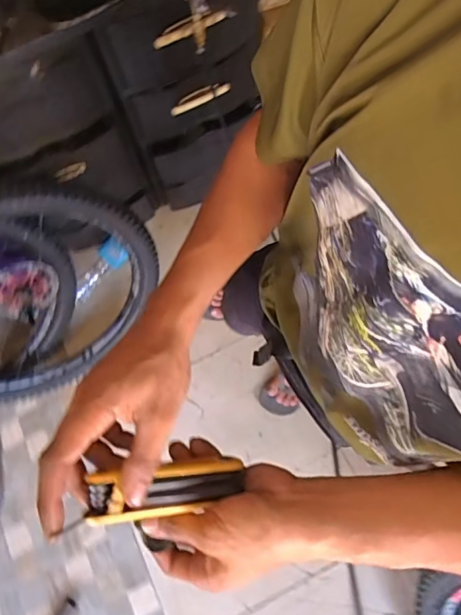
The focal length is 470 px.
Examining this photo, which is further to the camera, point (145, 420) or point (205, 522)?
point (205, 522)

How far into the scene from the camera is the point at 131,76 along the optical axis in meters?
0.86

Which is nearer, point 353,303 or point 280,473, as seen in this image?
point 353,303

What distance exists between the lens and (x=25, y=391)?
4.334ft

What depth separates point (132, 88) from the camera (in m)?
0.90

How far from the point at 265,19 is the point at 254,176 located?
82.6 centimetres

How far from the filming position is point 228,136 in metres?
1.16

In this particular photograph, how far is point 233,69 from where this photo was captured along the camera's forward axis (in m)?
0.99

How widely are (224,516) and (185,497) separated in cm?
3.2

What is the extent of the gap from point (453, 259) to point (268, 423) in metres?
1.20

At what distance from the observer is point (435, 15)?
0.634ft

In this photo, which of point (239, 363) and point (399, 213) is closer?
point (399, 213)

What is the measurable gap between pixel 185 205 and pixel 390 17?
1297 millimetres

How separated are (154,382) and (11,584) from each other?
129.6 centimetres

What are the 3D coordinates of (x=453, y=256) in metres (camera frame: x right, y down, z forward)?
(0.105, -0.027, 0.231)

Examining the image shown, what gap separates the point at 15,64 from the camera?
26.73 inches

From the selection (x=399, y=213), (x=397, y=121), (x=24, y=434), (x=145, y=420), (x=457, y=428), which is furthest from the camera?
(x=24, y=434)

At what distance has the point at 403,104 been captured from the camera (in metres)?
0.21

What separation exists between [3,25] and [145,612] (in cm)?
140.7

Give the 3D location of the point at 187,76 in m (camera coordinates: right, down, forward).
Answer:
(-0.094, -0.502, 0.940)

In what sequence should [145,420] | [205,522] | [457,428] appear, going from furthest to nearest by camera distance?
[205,522], [145,420], [457,428]

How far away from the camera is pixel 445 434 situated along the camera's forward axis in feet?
1.06

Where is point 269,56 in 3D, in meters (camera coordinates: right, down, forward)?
(0.033, -0.217, 0.375)
